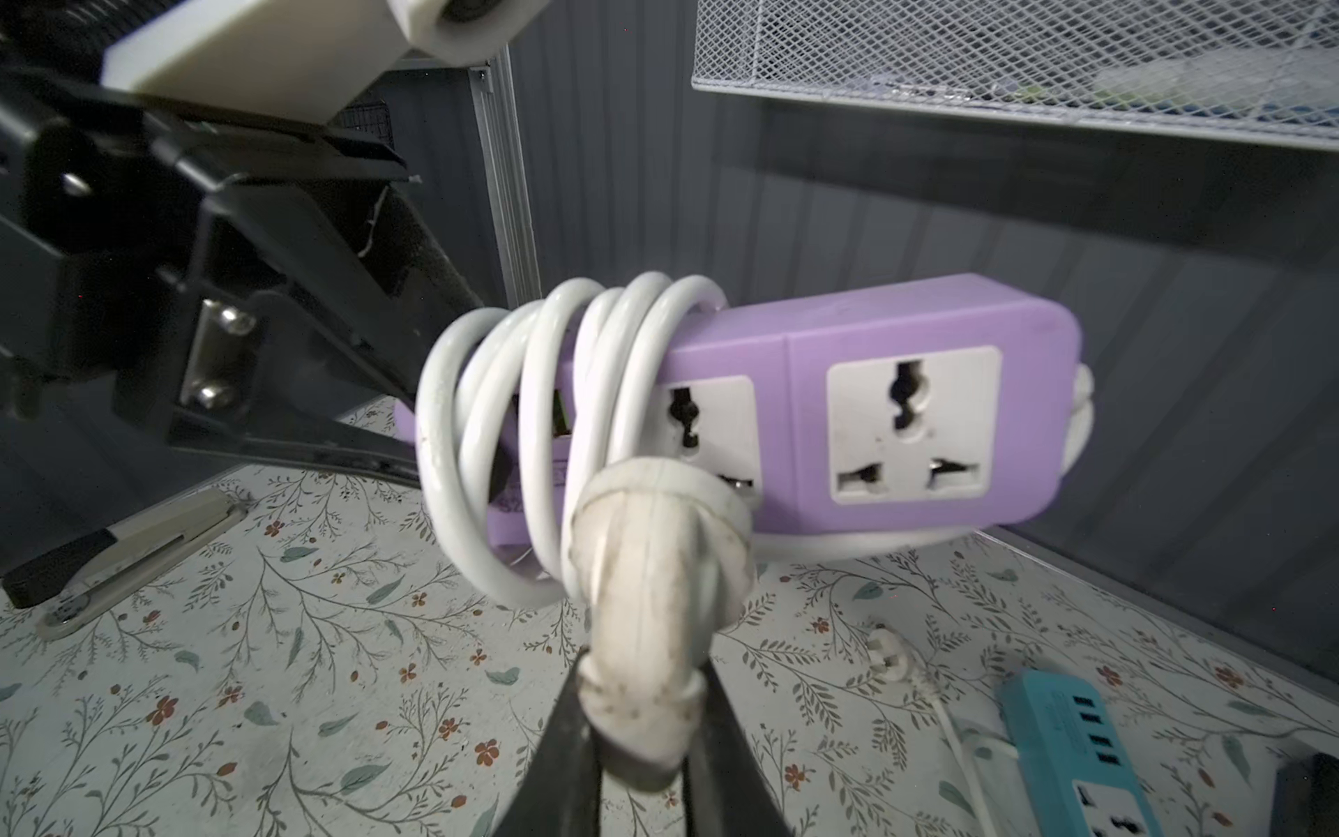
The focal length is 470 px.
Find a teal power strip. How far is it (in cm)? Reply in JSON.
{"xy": [1085, 792], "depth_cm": 28.6}
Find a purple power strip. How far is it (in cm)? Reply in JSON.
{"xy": [783, 341], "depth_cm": 9.0}
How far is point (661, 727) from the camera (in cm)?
6.9
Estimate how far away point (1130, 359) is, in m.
0.38
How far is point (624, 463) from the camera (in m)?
0.08
